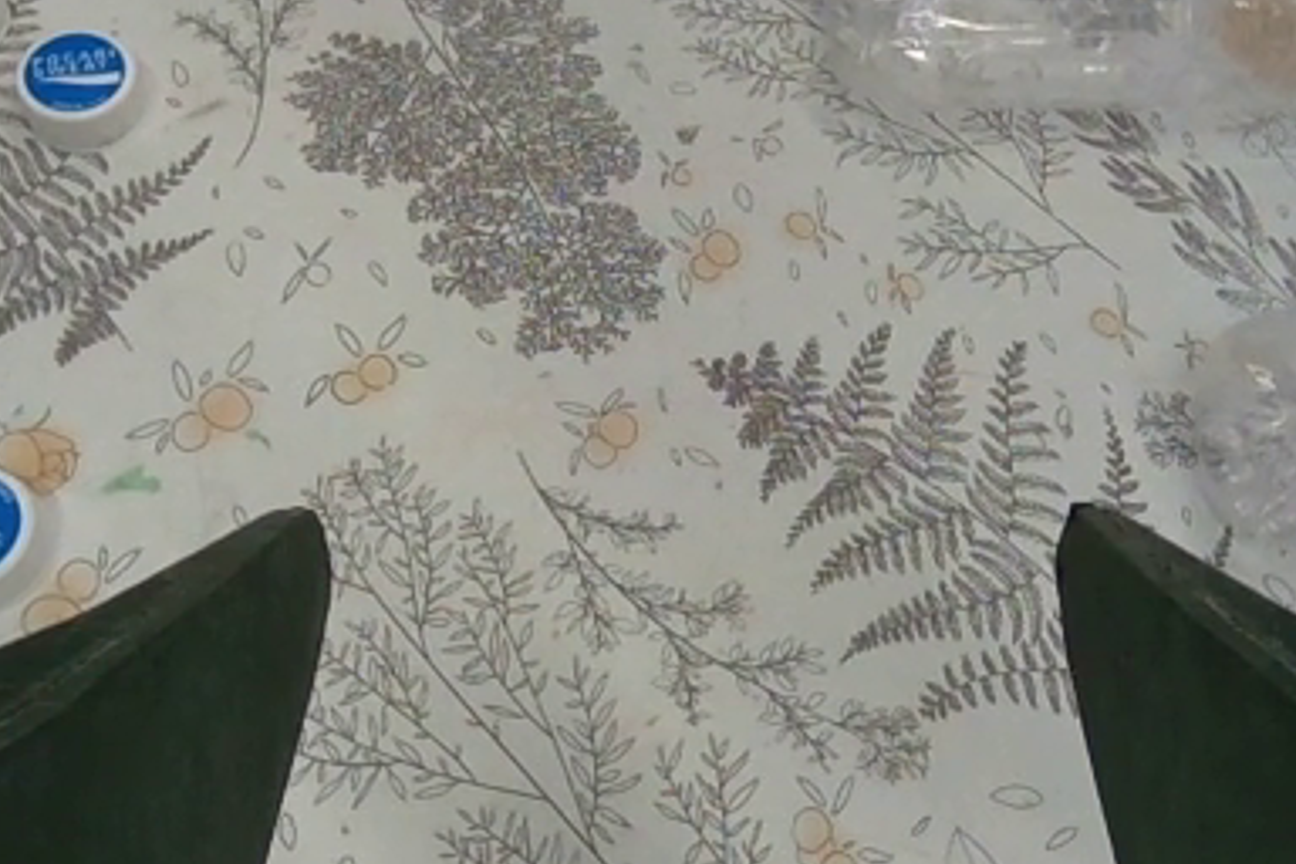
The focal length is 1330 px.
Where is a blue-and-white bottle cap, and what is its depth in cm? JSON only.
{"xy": [82, 92], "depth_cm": 33.3}
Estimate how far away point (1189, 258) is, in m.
0.379
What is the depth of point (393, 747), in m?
0.292
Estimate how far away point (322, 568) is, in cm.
15.0
